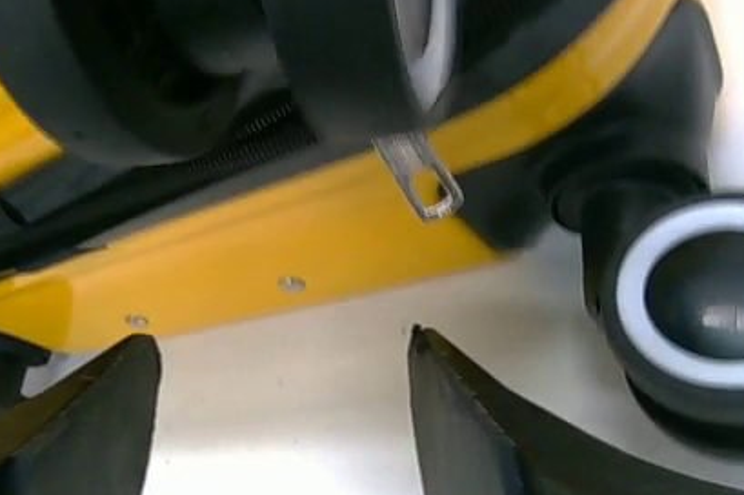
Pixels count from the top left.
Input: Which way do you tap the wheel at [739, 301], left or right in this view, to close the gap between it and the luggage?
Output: Left
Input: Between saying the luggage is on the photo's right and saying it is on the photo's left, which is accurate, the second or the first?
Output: The second
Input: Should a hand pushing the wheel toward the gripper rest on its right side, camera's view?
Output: Yes
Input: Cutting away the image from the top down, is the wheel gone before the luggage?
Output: No
